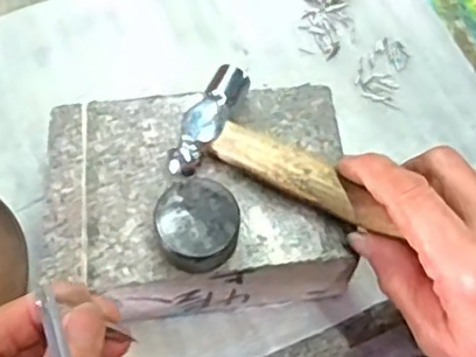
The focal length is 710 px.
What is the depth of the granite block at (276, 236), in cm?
36.9
